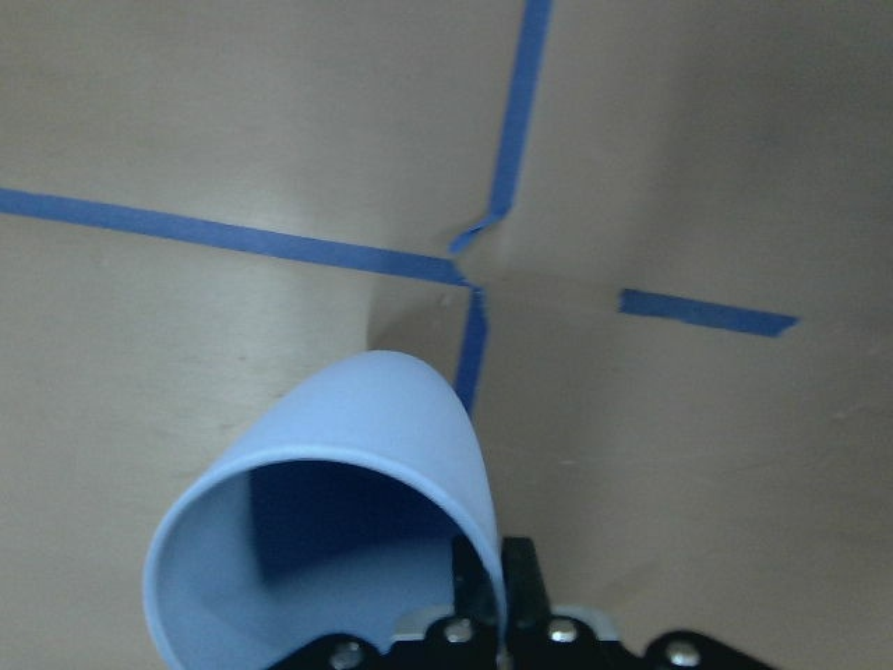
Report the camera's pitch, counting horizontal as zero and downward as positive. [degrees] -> 76
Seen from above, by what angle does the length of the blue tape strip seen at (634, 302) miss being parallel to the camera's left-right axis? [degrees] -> 9
